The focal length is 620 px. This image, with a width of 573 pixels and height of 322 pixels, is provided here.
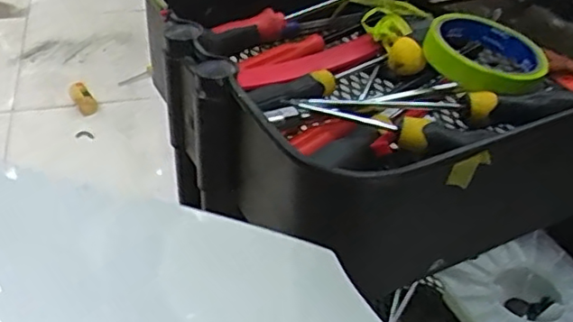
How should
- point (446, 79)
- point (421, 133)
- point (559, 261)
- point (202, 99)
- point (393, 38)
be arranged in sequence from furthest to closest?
point (559, 261), point (393, 38), point (446, 79), point (421, 133), point (202, 99)

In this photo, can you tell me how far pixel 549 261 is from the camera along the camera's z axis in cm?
66.1

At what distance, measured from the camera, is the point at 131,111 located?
76.40 inches

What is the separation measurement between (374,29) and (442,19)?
0.063m

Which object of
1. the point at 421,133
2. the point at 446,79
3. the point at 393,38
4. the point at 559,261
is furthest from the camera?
the point at 559,261

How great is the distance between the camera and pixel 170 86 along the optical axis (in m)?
0.393

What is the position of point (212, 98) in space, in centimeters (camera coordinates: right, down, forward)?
(-4.1, -3.5, 34.1)

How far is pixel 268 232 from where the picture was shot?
14.9cm

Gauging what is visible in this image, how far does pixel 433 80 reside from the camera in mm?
449

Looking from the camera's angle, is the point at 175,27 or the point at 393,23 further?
the point at 393,23

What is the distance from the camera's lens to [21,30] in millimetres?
2259

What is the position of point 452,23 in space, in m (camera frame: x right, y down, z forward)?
(0.126, -0.104, 0.468)

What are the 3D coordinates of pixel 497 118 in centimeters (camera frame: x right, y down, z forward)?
(13.7, -2.8, 40.0)

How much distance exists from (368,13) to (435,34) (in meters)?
0.087

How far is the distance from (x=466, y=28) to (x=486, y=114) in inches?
3.47

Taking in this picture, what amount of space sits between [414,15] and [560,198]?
214 millimetres

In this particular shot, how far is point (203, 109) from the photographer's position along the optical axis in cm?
34.9

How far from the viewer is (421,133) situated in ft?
1.287

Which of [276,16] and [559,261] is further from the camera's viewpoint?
[559,261]

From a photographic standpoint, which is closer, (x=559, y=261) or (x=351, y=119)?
(x=351, y=119)

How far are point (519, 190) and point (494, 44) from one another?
123 millimetres

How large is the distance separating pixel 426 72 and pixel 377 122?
7.5 centimetres

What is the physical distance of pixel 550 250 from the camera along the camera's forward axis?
674 mm
